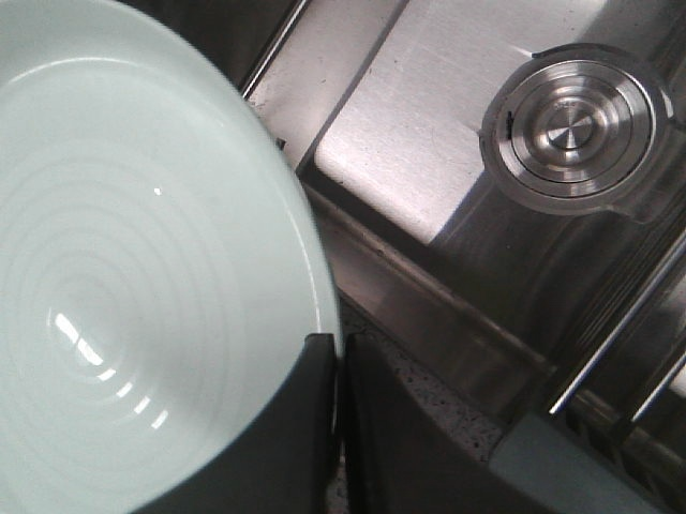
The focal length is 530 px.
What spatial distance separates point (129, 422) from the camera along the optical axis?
0.147 m

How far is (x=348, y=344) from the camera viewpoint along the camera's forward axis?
108 millimetres

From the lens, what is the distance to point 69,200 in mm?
150

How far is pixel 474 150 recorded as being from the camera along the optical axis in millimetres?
457

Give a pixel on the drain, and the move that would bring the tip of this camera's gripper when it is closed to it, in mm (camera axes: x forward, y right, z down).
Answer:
[568,122], offset (314, 182, -124)

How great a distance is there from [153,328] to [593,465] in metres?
0.162

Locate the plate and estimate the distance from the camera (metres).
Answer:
(130, 269), 0.145 metres

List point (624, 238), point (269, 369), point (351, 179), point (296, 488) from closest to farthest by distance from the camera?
point (296, 488), point (269, 369), point (624, 238), point (351, 179)

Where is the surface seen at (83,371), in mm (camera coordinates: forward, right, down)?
(151, -74, 37)

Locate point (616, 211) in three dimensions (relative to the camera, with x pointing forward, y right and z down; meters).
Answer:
(0.412, 0.209, -0.021)

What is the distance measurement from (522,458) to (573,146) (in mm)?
302

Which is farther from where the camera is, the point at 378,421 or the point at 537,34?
the point at 537,34

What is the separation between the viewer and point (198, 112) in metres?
0.136

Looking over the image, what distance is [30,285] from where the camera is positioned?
156mm

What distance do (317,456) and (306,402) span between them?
1.5cm

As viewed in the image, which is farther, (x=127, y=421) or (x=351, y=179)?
(x=351, y=179)

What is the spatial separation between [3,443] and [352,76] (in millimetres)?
413

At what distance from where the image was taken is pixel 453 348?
0.443 m

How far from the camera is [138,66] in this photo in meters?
0.139
